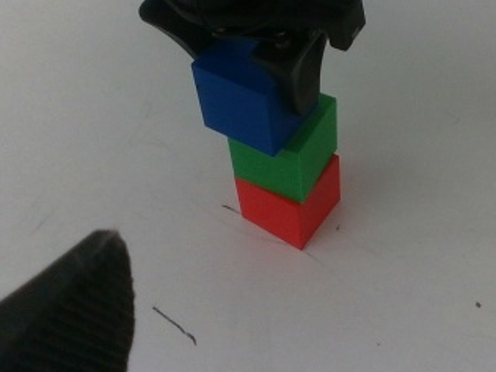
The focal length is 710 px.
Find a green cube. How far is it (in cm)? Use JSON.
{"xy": [284, 173], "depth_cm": 42.6}
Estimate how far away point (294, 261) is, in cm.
47.5
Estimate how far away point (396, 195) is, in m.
0.509
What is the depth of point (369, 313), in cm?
45.0
